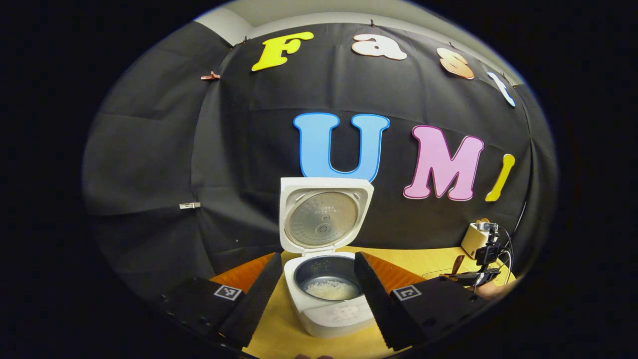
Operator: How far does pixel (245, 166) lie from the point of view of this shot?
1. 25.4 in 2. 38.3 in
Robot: 1
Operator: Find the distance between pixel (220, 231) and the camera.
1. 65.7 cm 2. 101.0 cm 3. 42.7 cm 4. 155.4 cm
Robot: 1
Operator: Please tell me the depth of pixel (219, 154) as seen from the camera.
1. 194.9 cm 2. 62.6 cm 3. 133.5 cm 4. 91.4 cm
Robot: 2
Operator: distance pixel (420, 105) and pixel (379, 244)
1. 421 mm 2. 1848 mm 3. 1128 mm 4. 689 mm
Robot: 4
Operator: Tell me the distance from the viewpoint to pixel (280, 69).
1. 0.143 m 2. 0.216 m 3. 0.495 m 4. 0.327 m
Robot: 3
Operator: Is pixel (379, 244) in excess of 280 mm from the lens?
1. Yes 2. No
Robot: 1
